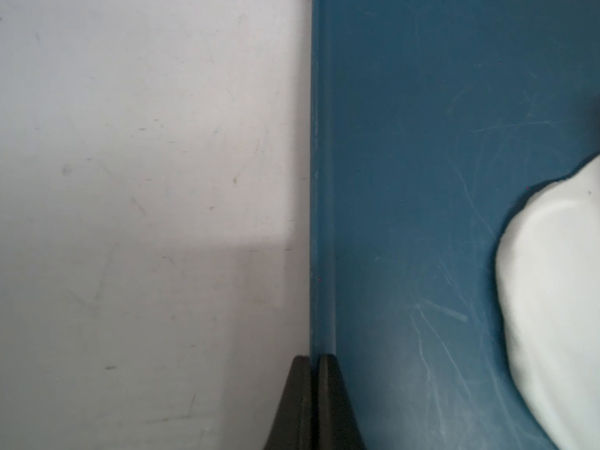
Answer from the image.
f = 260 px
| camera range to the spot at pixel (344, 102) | 10.7 cm |
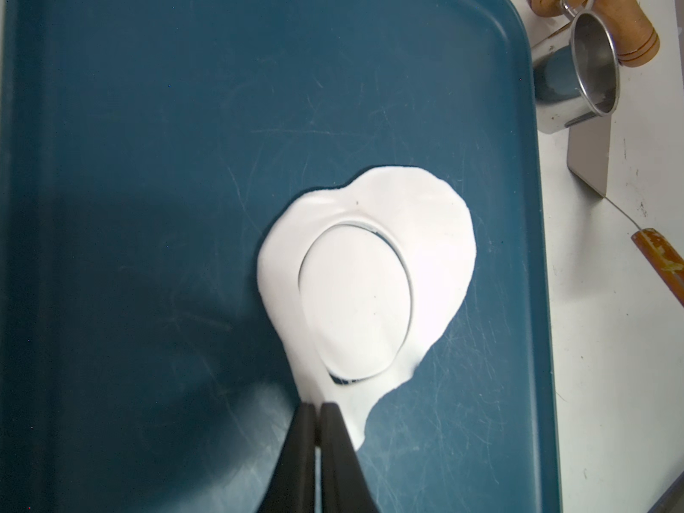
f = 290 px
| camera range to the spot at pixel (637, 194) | 33.3 cm |
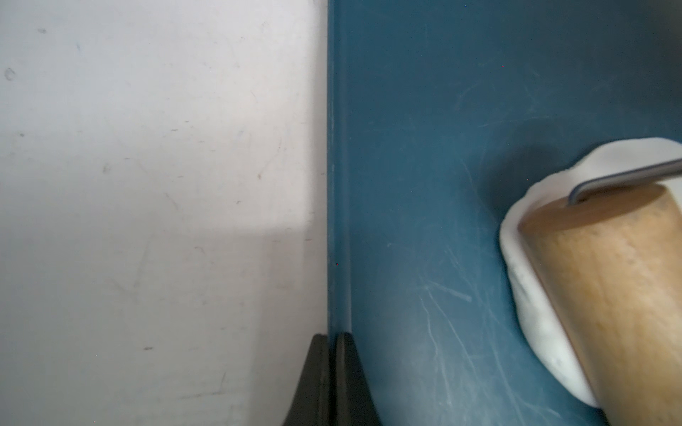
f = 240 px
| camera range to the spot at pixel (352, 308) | 9.8 cm |
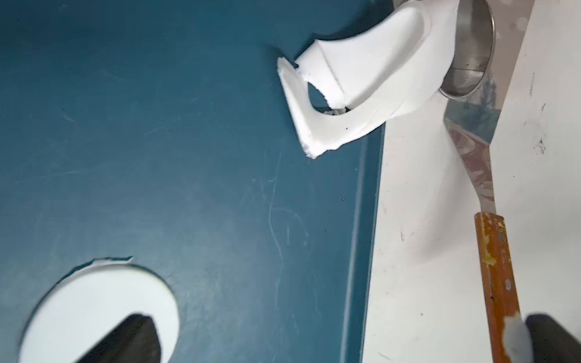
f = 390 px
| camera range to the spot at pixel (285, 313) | 25.4 cm |
